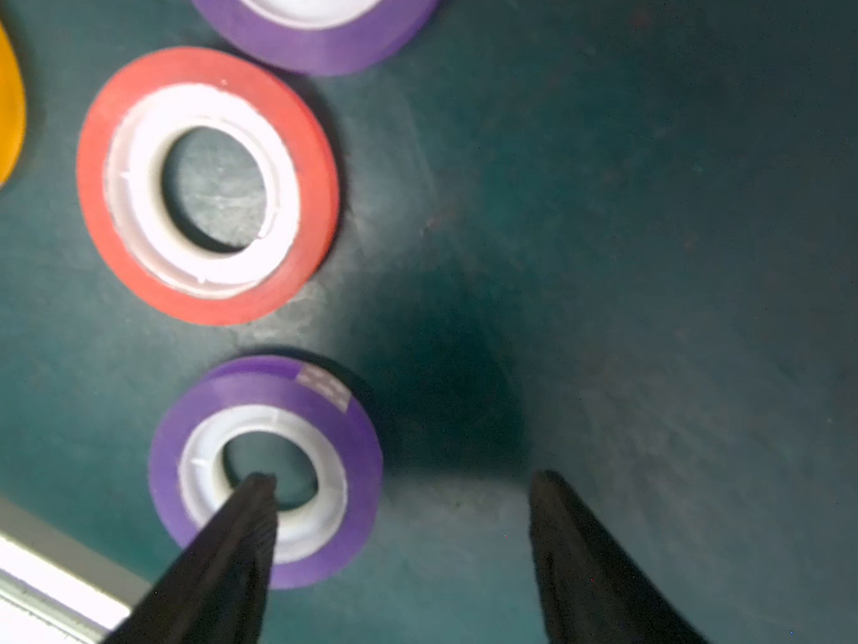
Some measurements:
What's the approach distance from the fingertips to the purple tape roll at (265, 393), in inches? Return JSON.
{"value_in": 0.5}
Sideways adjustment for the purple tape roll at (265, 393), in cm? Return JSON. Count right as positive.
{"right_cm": -3.2}
